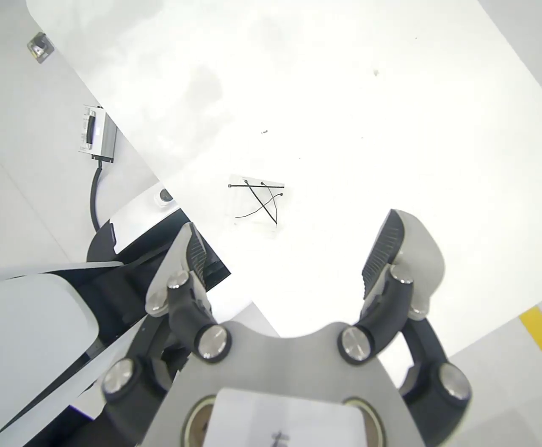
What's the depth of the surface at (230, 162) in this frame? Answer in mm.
343 millimetres
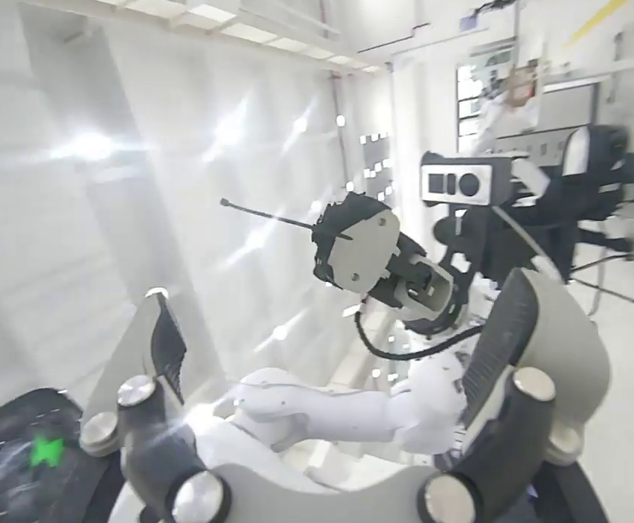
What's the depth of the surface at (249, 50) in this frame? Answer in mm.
5984 millimetres
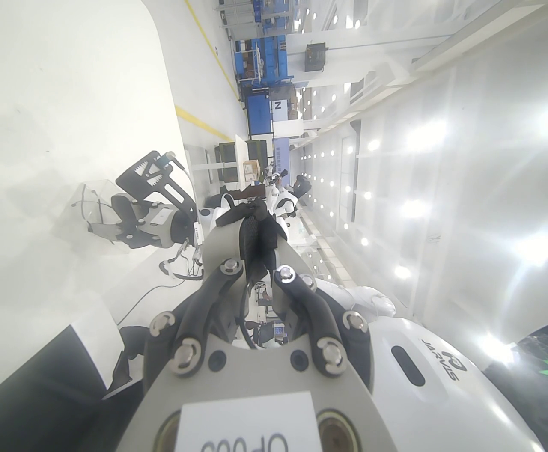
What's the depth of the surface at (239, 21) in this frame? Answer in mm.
3841 millimetres
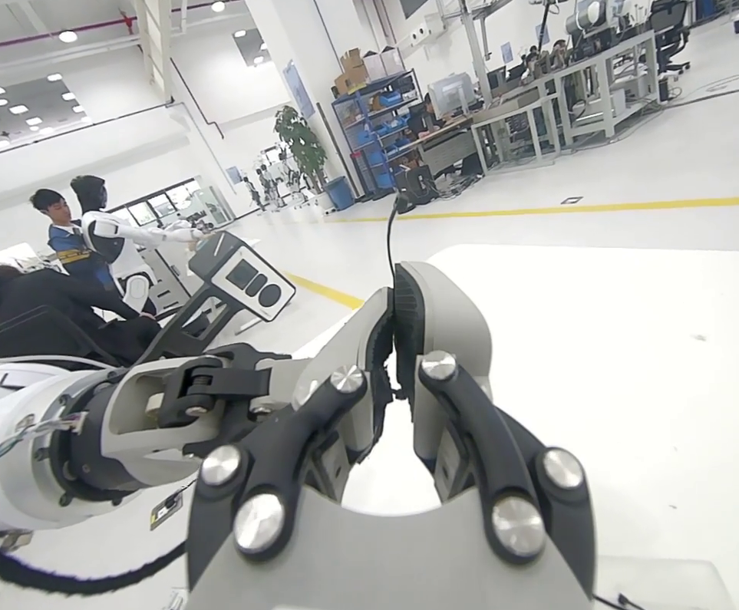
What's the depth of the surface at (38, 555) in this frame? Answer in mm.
1657 millimetres
